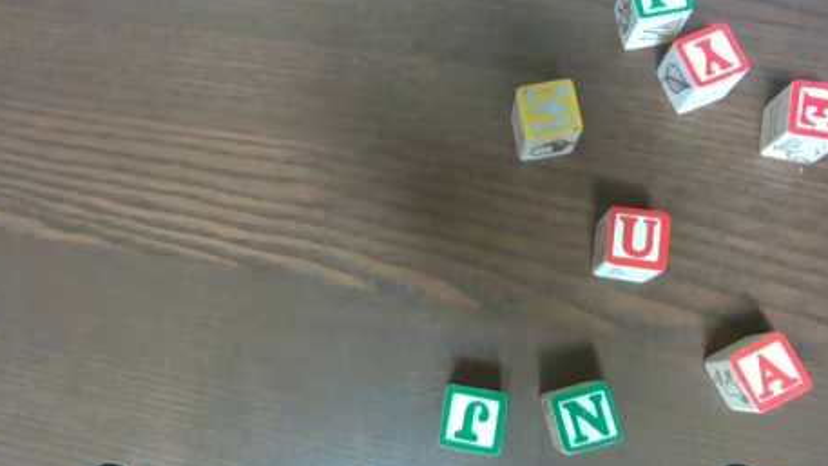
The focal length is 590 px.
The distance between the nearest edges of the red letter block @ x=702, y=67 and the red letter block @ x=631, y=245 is 2.6 inches.
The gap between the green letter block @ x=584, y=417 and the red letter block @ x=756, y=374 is 2.2 inches.
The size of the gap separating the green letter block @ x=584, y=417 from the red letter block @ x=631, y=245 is 2.2 inches.
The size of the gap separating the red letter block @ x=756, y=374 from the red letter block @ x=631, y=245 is 1.9 inches.
